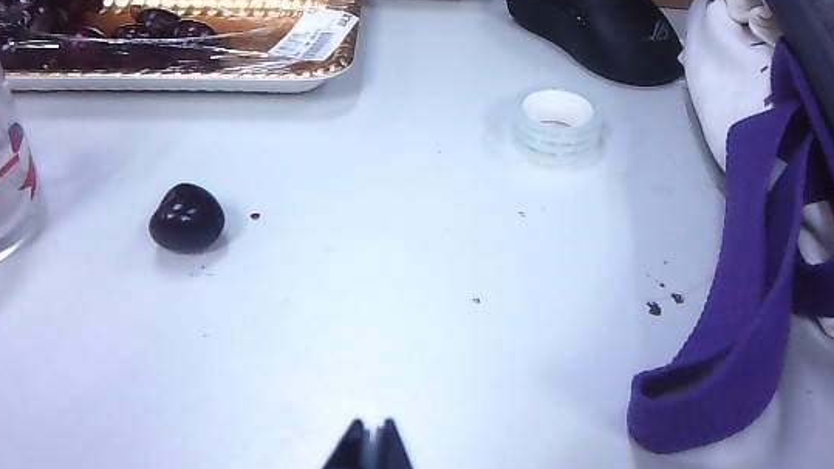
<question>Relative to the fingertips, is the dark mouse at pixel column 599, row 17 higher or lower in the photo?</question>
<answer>Higher</answer>
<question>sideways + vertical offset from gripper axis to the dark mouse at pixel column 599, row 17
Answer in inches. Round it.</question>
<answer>4 inches to the right and 3 inches down</answer>
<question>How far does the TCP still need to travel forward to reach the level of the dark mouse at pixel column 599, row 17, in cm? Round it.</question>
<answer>Approx. 33 centimetres</answer>
